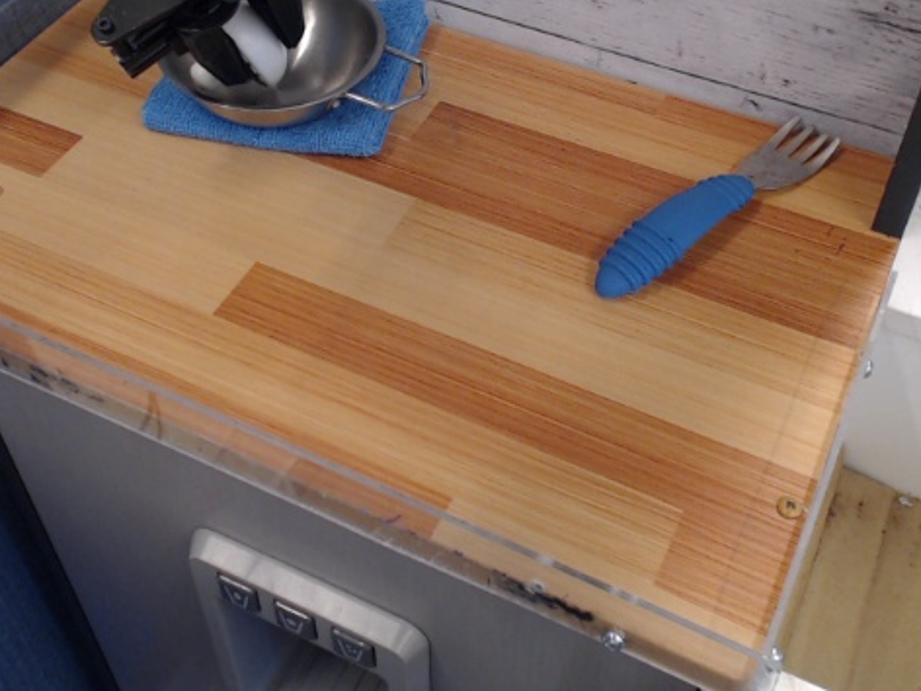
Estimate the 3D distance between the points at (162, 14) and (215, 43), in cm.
2.9
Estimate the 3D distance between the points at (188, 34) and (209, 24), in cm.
0.9
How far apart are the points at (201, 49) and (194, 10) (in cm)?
1.5
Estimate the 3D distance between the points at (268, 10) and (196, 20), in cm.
4.4
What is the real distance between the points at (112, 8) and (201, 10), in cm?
3.4
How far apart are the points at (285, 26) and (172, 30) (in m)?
0.050
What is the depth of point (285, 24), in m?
0.486
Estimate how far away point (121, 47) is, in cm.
44.8
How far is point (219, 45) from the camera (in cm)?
46.7
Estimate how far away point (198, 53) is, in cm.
46.2
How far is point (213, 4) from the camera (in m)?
0.462
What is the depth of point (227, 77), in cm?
48.6
